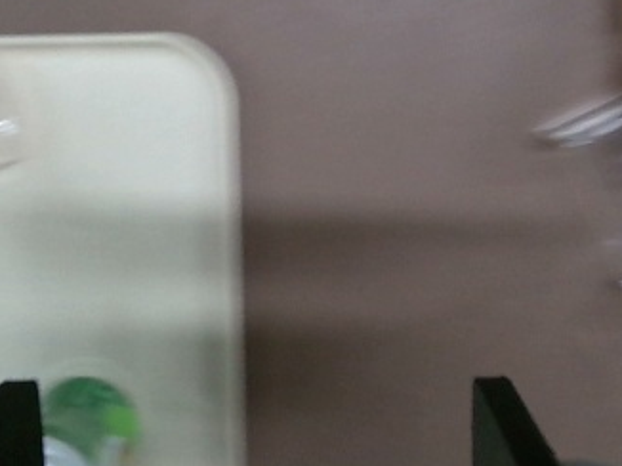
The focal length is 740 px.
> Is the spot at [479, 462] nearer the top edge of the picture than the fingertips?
No.
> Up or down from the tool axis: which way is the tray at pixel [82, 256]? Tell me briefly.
It's down in the gripper's frame.
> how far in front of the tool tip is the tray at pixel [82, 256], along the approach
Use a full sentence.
The remaining forward travel before the fingers are even with the tray at pixel [82, 256] is 7.9 inches.
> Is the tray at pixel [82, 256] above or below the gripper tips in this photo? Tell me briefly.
In the photo, the tray at pixel [82, 256] is above the gripper tips.
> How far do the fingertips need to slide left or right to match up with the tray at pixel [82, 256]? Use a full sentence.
Centering the tool tip on the tray at pixel [82, 256] calls for a sideways translation of 4.0 inches to the left.
